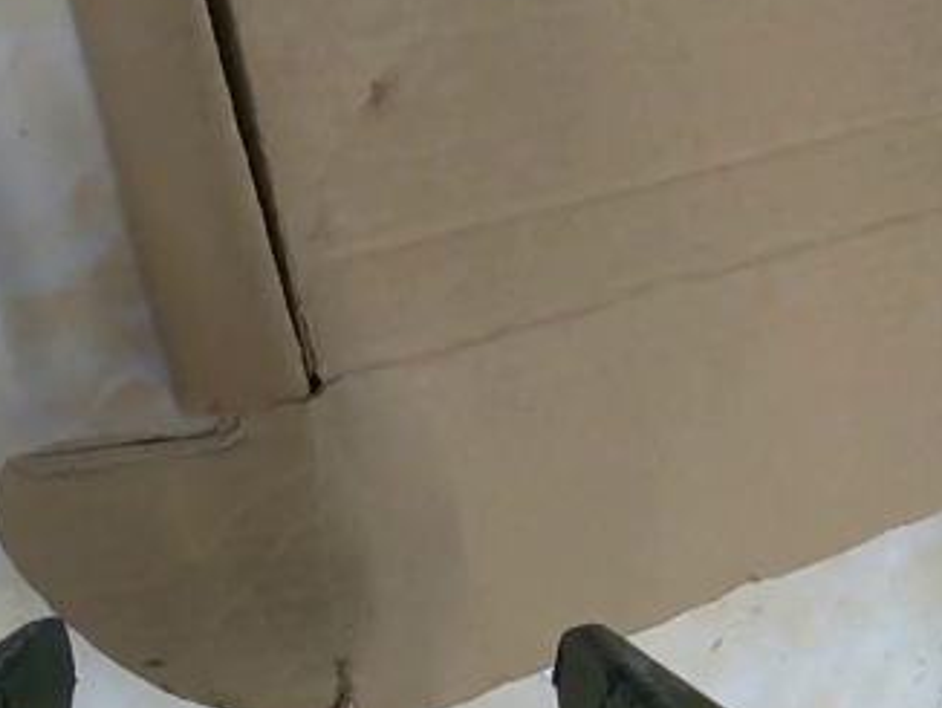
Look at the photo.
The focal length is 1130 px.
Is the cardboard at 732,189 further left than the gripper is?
nope
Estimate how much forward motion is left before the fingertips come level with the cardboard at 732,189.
The cardboard at 732,189 is 7.7cm ahead.
